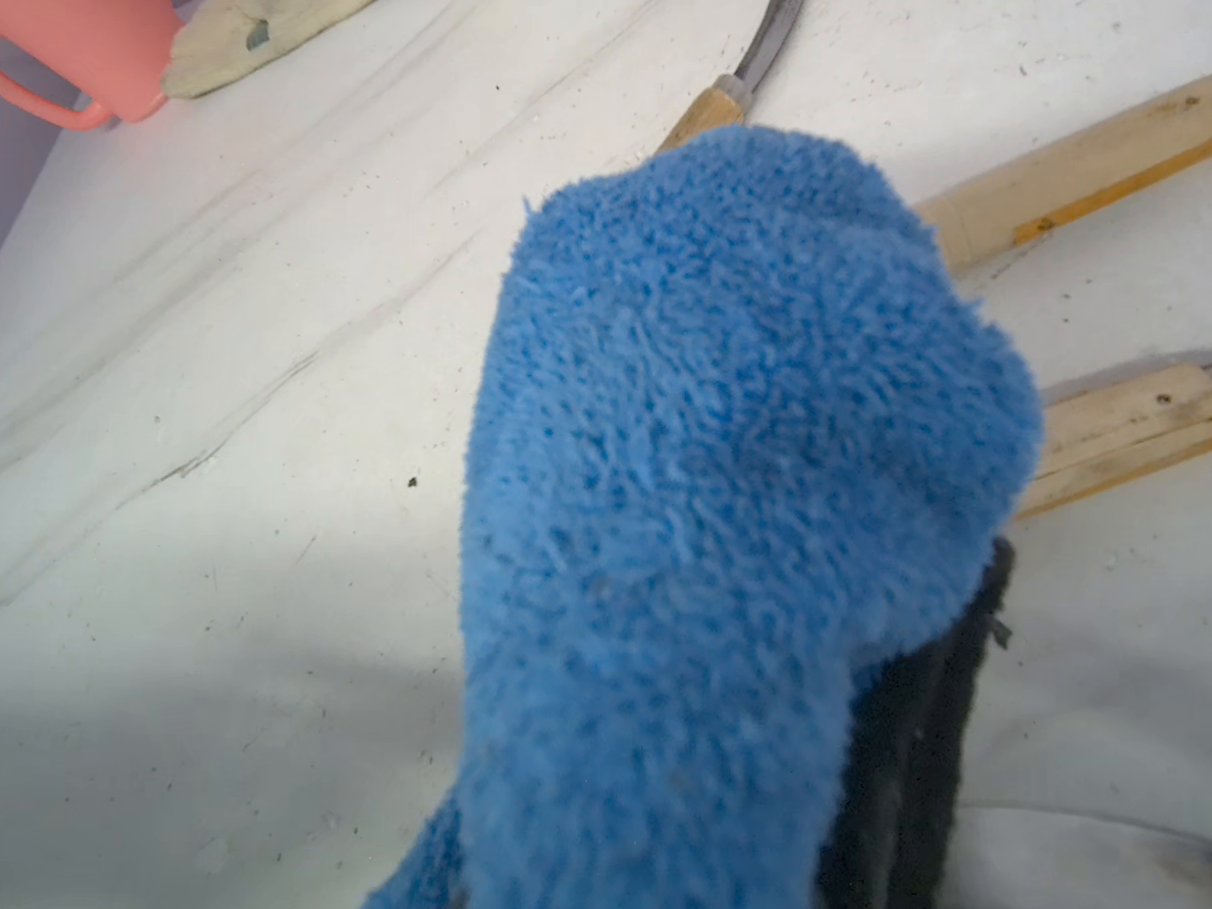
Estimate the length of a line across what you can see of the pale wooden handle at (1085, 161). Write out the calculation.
True size ≈ 2.1 cm
Opposite edges: (1073, 134), (1105, 205)
Size in the image = √((1105 − 1073)² + (205 − 134)²) = 78 px
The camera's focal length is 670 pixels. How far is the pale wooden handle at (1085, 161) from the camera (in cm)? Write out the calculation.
Distance = focal length × true size / size in the image = 670 × 2.1 / 78 = 18.0 cm
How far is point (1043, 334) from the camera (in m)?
0.196
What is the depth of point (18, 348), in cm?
49.3
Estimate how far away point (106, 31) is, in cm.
51.6
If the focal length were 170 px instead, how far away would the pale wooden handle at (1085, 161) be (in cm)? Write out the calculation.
Distance = focal length × true size / size in the image = 170 × 2.1 / 78 = 4.6 cm
